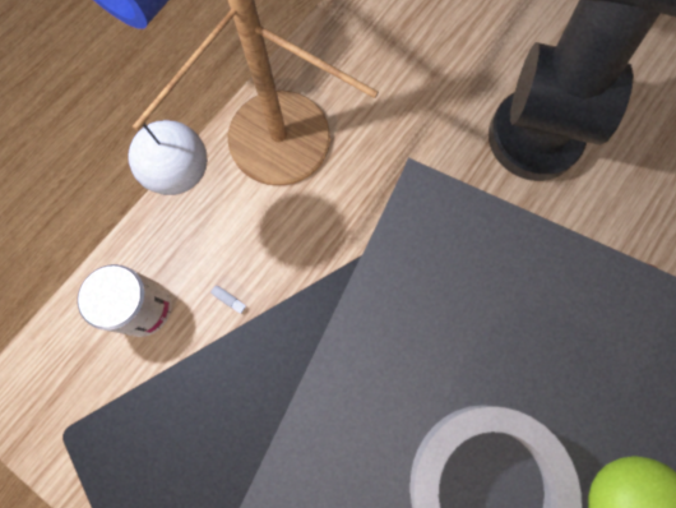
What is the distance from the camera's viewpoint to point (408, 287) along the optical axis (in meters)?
0.410

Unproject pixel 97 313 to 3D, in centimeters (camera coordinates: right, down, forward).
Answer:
(-26.5, 6.4, 62.9)

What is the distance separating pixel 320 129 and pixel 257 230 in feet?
0.553

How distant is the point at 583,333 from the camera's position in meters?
0.401

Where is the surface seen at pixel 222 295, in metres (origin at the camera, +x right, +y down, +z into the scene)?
(-0.149, 0.053, 0.729)

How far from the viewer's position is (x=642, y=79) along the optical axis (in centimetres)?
80.2

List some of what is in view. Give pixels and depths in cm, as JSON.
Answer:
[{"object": "ball", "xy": [169, 158], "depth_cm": 51.1}, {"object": "plug", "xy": [227, 299], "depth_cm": 72.8}]

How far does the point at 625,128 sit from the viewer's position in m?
0.785

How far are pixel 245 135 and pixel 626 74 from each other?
493 millimetres

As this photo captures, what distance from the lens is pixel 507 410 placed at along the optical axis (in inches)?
14.45

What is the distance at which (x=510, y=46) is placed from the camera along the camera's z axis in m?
0.817

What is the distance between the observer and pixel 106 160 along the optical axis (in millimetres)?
1577

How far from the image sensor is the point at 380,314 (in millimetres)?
406
